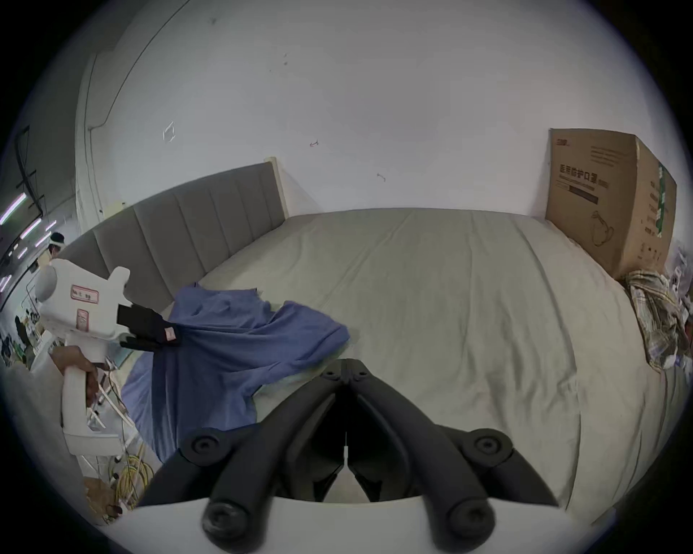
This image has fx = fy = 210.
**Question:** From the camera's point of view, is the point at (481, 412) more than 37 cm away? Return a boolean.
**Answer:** false

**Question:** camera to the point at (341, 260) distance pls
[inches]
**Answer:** 22.6 in

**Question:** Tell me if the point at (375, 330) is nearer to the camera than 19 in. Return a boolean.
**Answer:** true

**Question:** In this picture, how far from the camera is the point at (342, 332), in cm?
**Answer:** 32.6 cm

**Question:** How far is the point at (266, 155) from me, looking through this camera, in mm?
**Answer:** 1032 mm

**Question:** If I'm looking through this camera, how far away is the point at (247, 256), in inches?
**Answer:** 29.0 in

